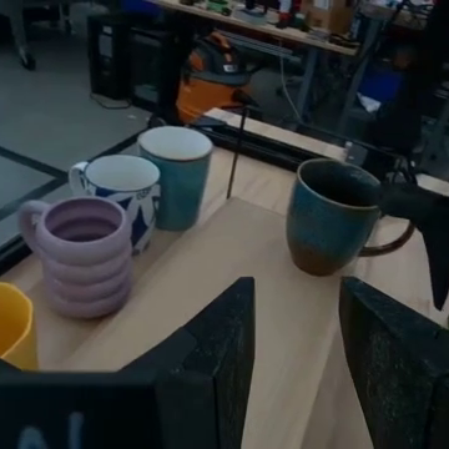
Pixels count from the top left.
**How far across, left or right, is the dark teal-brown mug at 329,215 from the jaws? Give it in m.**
0.054 meters right, more or less.

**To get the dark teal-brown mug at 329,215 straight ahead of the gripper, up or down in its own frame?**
You'd move down.

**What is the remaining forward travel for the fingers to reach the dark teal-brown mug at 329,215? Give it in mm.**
Estimated 296 millimeters.

